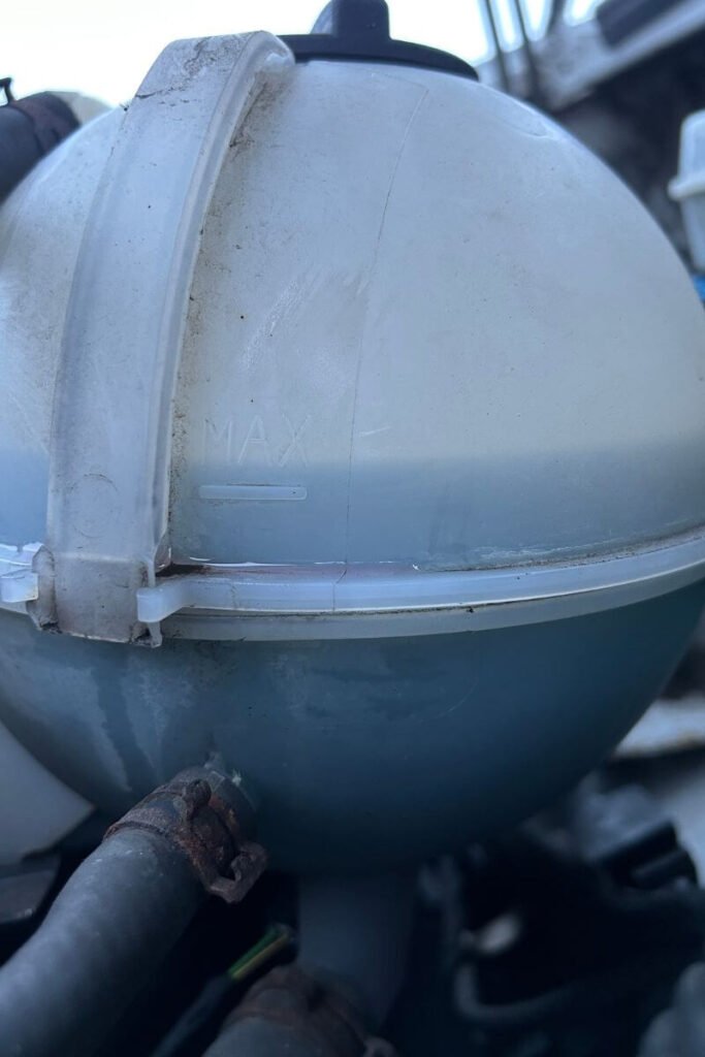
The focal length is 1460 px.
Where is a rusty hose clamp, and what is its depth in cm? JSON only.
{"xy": [204, 829], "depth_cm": 26.3}
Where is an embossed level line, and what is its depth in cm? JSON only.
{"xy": [252, 492], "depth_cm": 25.6}
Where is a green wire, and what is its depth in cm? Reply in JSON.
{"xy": [261, 953], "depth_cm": 34.7}
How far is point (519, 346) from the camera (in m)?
0.262
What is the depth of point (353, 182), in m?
0.265
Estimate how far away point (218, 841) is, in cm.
26.5
